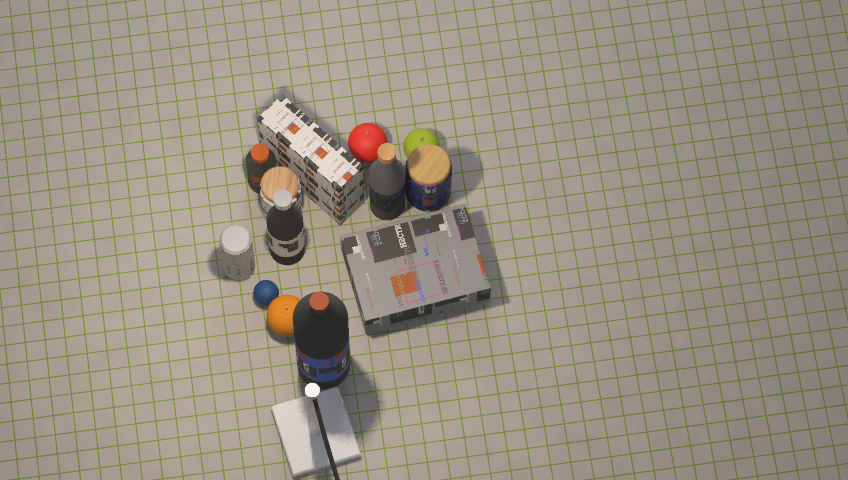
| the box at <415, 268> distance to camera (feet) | 15.9 |
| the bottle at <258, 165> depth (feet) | 16.0 |
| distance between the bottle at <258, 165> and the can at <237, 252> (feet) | 0.6 |
